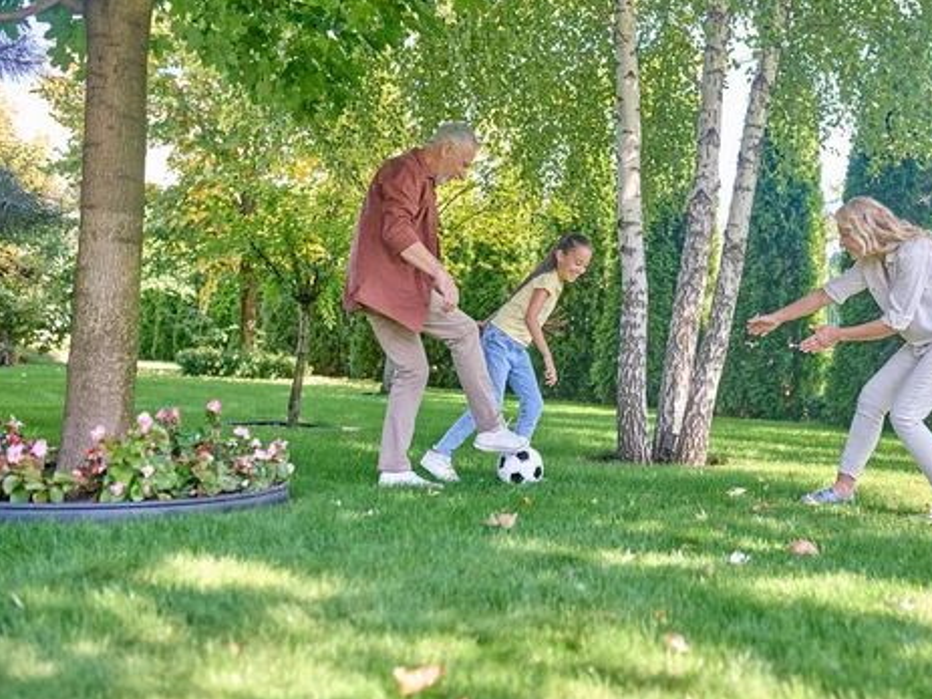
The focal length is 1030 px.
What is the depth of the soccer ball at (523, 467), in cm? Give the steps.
Endpoints: (497, 466), (544, 466)
Real size ≈ 28.0 cm
Size in pixels = 544 − 497 = 47 px
Distance = focal length × real size ÷ size in pixels = 1030 × 28.0 ÷ 47 = 613.6 cm
